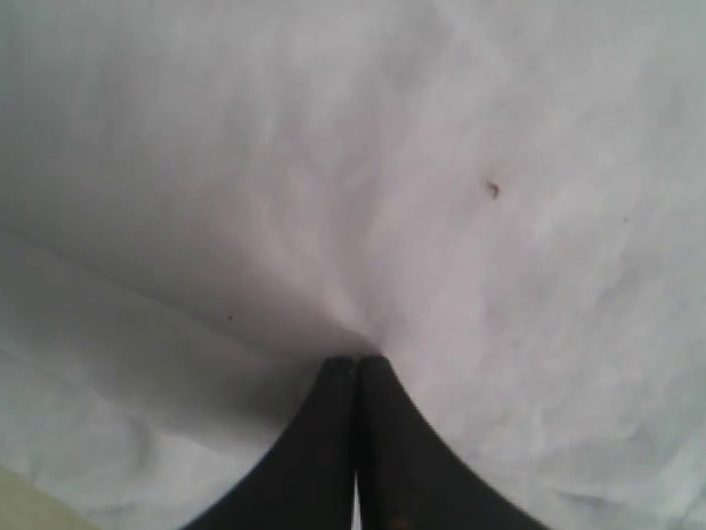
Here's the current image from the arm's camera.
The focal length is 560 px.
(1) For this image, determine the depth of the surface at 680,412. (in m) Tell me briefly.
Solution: Along the camera's viewing axis, the surface at 680,412 is 0.121 m out.
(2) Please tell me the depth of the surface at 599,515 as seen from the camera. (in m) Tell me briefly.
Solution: The surface at 599,515 is at a depth of 0.129 m.
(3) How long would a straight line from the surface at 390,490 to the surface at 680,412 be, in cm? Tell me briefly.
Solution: A string stretched from the surface at 390,490 to the surface at 680,412 would measure 8.1 cm.
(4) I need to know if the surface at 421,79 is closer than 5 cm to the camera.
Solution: No
